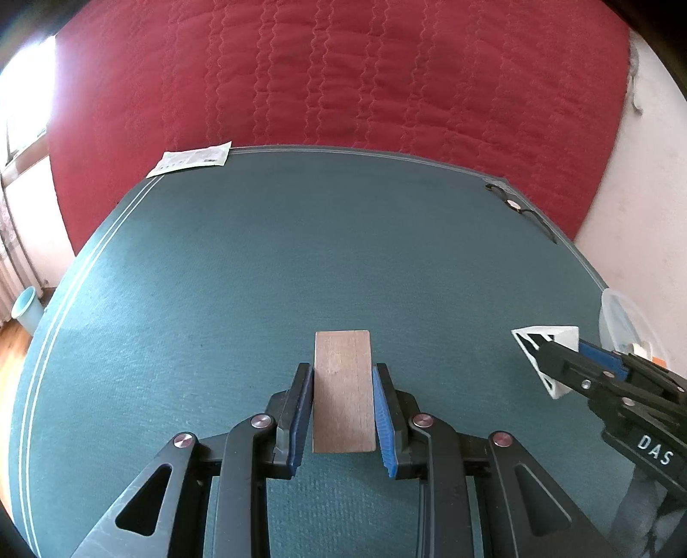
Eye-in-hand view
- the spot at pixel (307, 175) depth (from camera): 33 centimeters
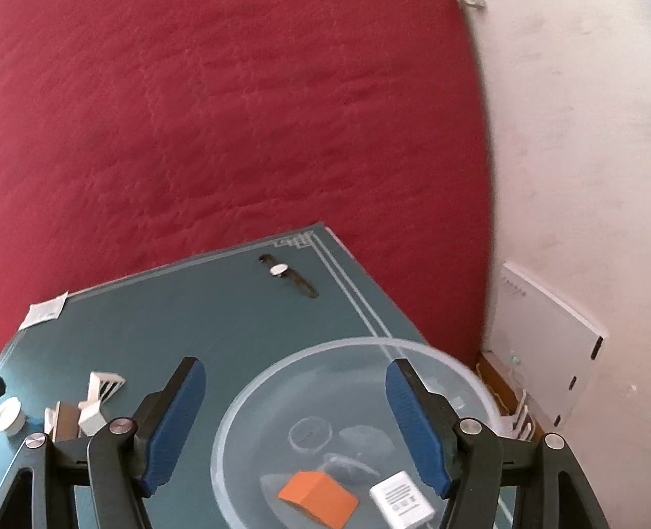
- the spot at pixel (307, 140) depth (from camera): 63 centimeters
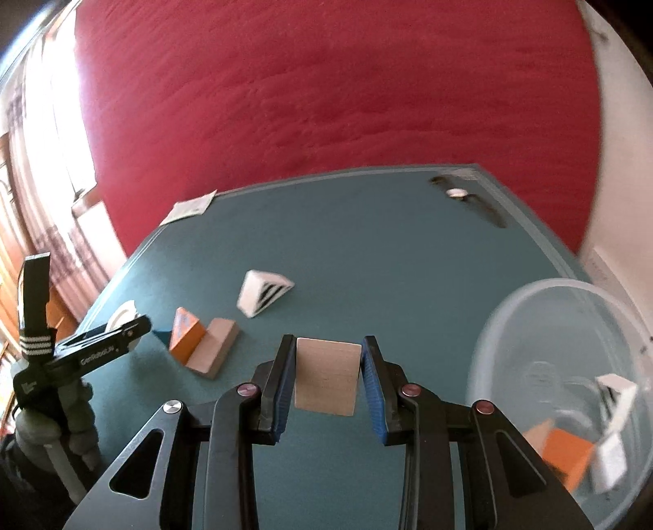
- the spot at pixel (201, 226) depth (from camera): 44 centimeters
